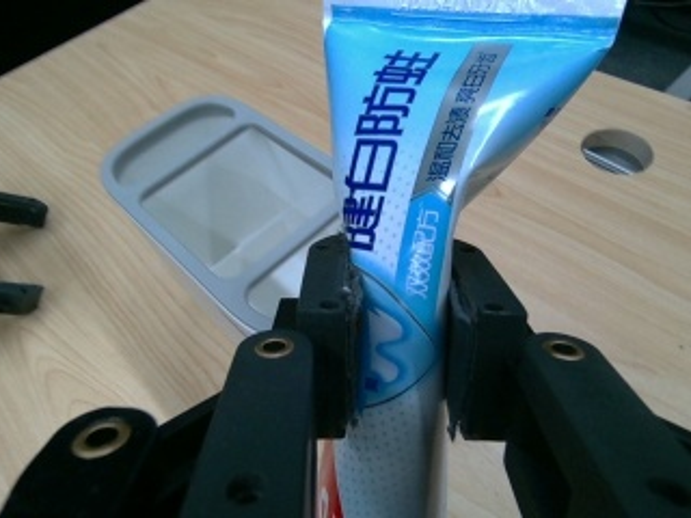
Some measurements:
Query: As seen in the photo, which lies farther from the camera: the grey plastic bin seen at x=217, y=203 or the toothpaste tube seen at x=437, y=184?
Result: The grey plastic bin.
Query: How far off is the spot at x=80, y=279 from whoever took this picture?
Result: 33.0 cm.
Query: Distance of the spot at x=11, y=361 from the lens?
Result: 29.8 cm.
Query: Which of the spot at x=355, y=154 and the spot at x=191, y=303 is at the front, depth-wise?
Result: The spot at x=355, y=154.
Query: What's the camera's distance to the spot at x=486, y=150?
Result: 8.4 cm.
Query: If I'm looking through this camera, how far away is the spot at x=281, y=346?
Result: 7.5 cm.
